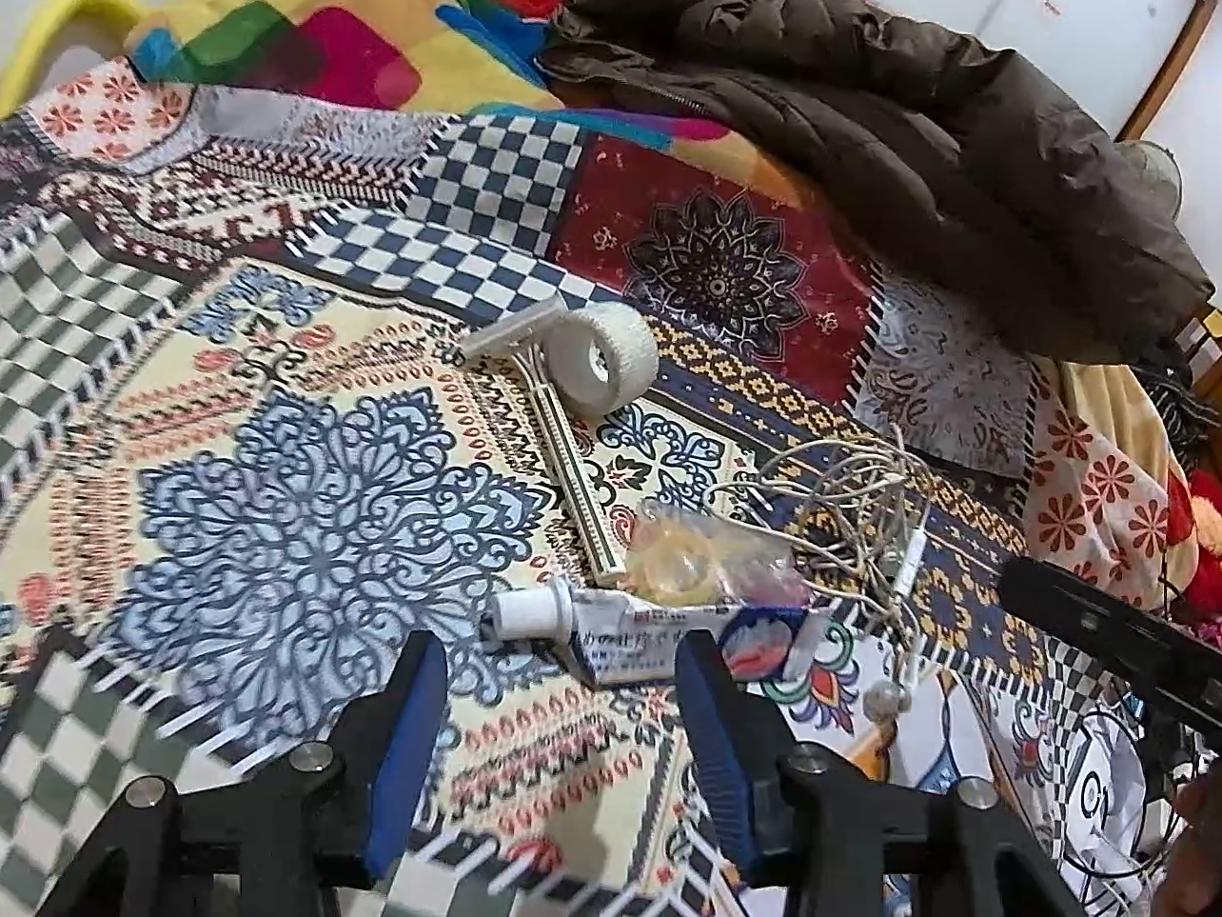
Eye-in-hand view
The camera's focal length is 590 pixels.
Q1. Before I do anything, I need to know how wide the tape roll is. Answer in cm. No need to be exact.
A1. The breadth of the tape roll is about 4 centimetres.

Q2. Need depth of the toothpaste tube from the camera. Answer in cm. No need to be exact.
A2. The camera sees the toothpaste tube at a depth of 16 centimetres.

Q3. How far off is the patterned bedspread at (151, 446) from whoever took this picture, in cm? No need to be exact.
A3. The scene depth at the patterned bedspread is 16 centimetres.

Q4. i need the depth for the tape roll
Answer in cm. No need to be exact.
A4. The tape roll lies at roughly 19 centimetres from the camera.

